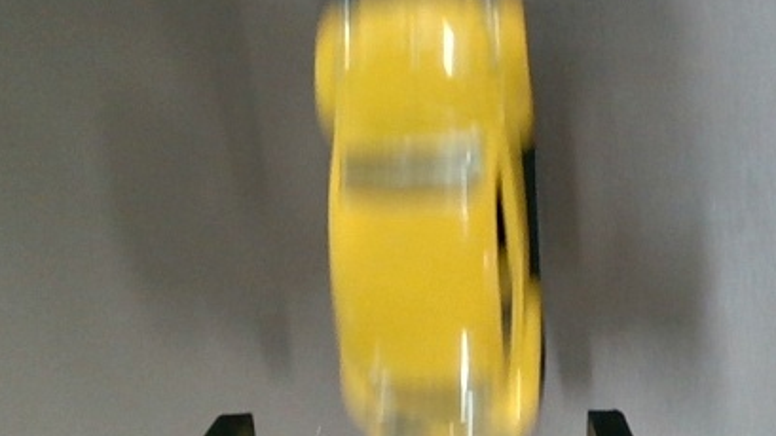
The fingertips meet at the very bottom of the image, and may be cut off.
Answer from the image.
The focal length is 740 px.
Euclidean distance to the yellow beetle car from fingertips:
0.083 meters.
